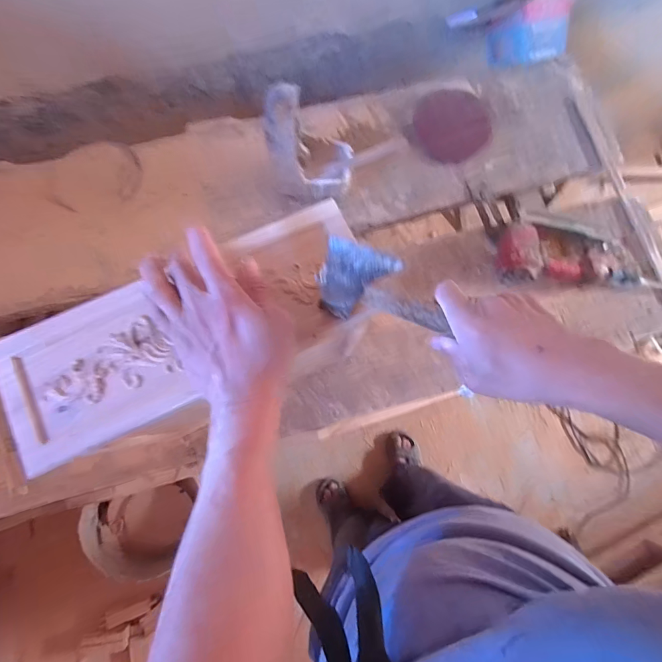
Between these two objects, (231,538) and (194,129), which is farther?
(194,129)

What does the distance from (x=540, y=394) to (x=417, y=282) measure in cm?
49.0

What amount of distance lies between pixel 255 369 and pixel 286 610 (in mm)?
166

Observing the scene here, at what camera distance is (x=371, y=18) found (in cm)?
80.2

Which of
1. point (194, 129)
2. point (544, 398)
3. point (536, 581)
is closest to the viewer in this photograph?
point (544, 398)

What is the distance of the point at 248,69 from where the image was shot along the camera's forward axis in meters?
0.843

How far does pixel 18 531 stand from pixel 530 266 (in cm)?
172.3

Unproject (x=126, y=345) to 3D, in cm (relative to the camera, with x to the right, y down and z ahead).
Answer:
(-19.3, 1.3, 35.3)

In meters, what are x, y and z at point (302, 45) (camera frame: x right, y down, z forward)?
(-0.062, -0.627, 0.820)

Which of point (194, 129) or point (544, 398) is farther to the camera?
point (194, 129)

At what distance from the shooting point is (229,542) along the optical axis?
24.4 centimetres

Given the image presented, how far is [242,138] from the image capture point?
0.794m

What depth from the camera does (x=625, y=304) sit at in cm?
74.8

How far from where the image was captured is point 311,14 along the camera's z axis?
76.7 centimetres

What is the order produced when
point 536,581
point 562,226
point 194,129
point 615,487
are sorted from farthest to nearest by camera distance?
point 615,487 → point 194,129 → point 562,226 → point 536,581

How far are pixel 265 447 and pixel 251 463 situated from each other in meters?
0.018

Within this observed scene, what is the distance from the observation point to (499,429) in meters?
1.364

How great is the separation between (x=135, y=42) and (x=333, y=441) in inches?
48.56

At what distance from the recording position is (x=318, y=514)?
130.5cm

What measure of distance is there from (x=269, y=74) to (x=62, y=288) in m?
0.648

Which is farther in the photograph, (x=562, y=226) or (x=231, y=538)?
(x=562, y=226)

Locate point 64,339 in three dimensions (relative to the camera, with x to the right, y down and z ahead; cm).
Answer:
(-25.6, 0.8, 35.9)

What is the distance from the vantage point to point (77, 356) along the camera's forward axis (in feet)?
1.152
